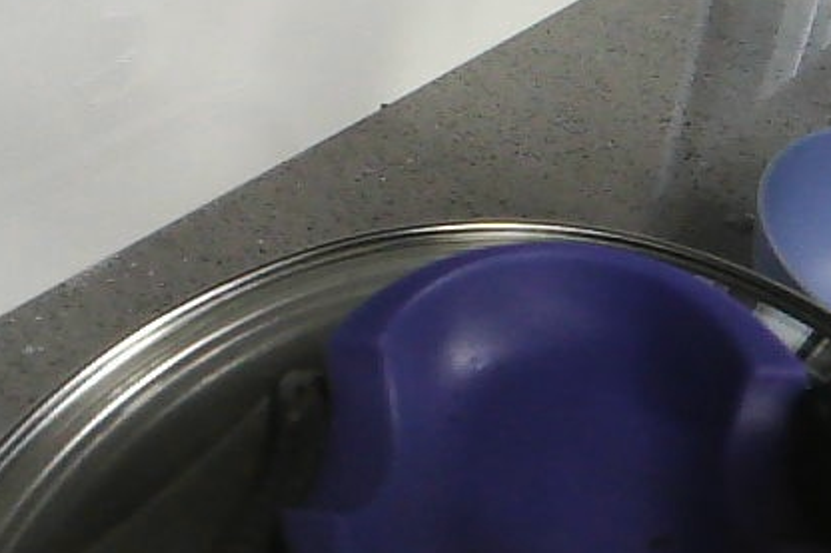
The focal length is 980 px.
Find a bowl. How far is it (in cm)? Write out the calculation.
Pixel: (552, 504)
Opposite edges: (322, 468), (782, 468)
Apparent span = 782 - 322 = 460 px
True span ≈ 5.0 cm
Distance = focal length · true span / apparent span = 980 · 5.0 / 460 = 10.7 cm
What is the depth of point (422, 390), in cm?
11.6
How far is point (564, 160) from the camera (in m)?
0.47
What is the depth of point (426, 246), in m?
0.20
